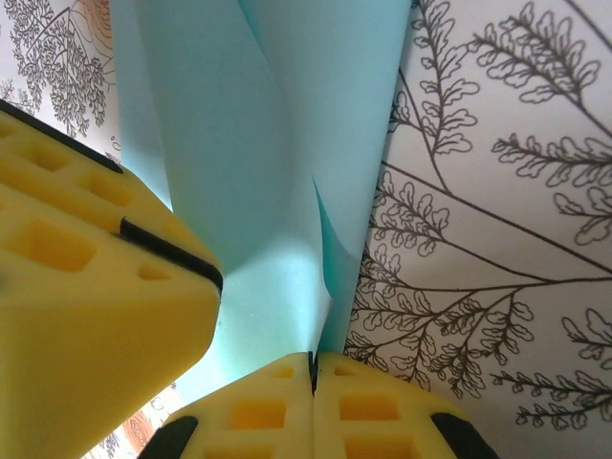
Can you tell how far the spot at pixel [265, 105] is from the camera? (in meters)
About 0.082 m
Estimate the distance from the camera to the spot at pixel [353, 144]. (in meters)
About 0.072 m
Please estimate how far the spot at pixel [188, 29] lies from the spot at pixel [393, 151]. (in meters)
About 0.061 m
Do you think the spot at pixel [393, 151] or the spot at pixel [224, 134] is closer to the camera?
The spot at pixel [393, 151]
